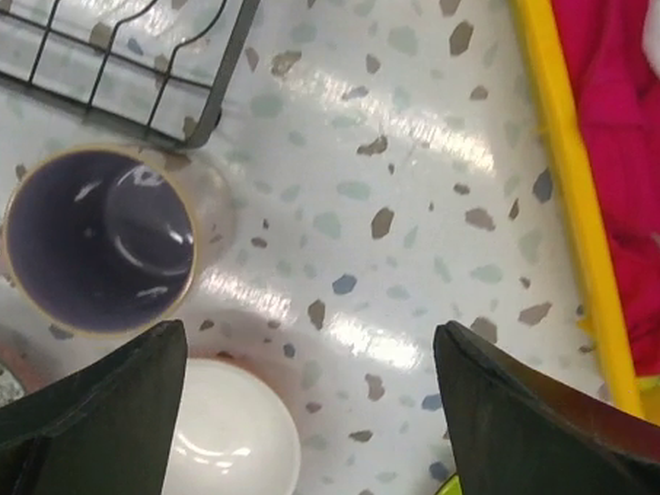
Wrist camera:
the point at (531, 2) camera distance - 11 inches
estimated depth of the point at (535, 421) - 3 inches
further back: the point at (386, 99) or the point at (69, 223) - the point at (386, 99)
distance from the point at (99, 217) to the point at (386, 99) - 7 inches
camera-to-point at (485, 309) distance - 15 inches
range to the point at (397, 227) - 14 inches
